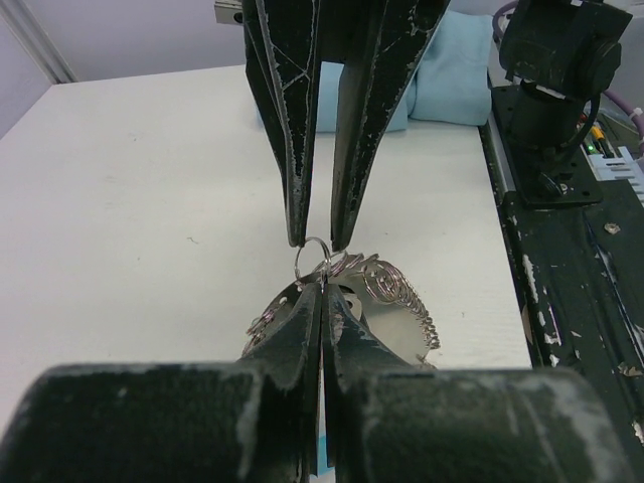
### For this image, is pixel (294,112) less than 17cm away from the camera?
yes

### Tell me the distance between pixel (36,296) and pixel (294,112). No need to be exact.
I'd say 41cm.

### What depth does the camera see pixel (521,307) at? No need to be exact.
That's 32cm.

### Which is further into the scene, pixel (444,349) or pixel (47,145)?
Pixel (47,145) is the farther one.

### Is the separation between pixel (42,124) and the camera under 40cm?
no

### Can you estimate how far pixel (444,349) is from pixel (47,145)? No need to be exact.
My estimate is 62cm.

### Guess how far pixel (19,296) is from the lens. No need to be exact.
It's 40cm away.

